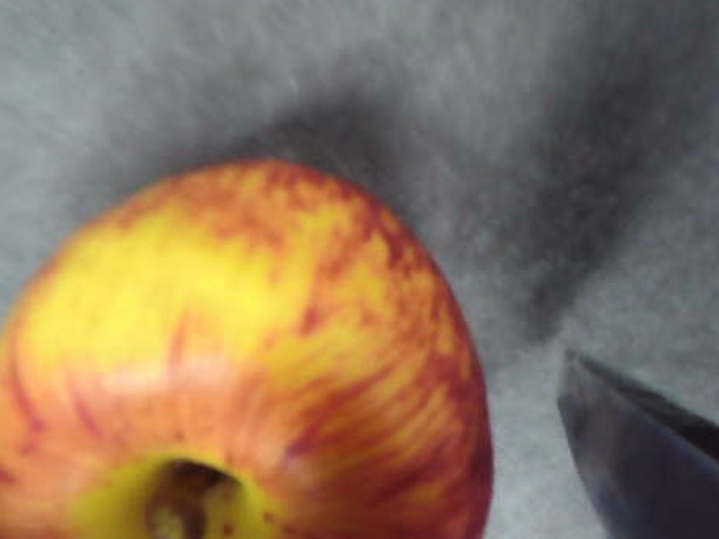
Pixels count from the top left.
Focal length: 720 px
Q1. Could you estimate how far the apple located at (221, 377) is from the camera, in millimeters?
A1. 74mm

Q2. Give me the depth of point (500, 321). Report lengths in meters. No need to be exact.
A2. 0.14m

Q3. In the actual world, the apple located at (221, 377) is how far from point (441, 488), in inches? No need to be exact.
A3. 1in

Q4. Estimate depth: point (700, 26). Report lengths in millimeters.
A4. 127mm

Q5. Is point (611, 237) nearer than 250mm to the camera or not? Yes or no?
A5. yes

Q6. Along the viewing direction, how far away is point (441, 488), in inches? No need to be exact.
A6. 3in

